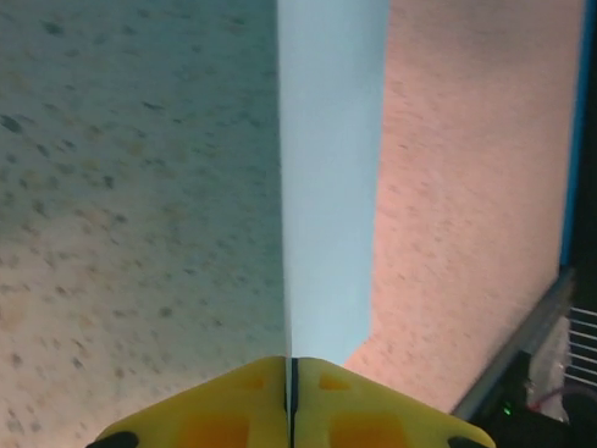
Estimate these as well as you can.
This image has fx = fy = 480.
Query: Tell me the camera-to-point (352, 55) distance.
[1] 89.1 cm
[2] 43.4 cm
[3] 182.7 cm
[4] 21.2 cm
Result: 4
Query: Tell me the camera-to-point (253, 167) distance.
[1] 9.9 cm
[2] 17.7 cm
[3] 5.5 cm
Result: 2
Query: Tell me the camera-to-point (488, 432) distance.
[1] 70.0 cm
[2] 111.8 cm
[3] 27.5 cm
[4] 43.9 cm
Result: 4
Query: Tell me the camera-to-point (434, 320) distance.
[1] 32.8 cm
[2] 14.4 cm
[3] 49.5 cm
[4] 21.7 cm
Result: 1
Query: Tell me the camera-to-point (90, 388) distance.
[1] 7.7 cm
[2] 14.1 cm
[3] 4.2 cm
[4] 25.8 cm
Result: 2
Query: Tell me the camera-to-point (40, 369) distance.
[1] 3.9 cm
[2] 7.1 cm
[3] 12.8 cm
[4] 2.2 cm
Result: 3
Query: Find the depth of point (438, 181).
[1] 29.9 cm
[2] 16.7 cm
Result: 1
